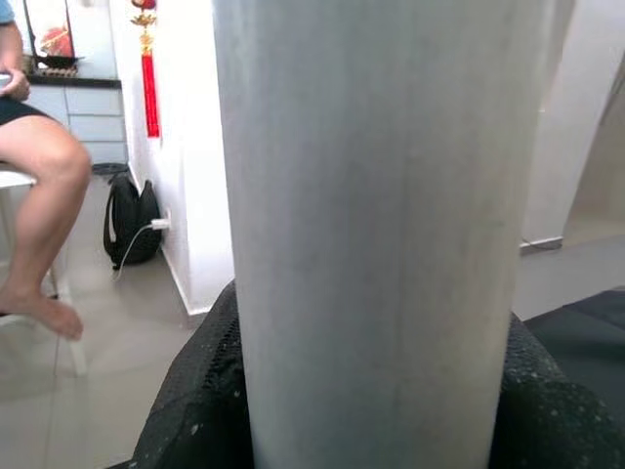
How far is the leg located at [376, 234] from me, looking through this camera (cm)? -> It's about 4.8 cm away.
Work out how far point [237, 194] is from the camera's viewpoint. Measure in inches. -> The depth is 2.2 in.
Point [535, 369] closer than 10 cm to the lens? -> Yes
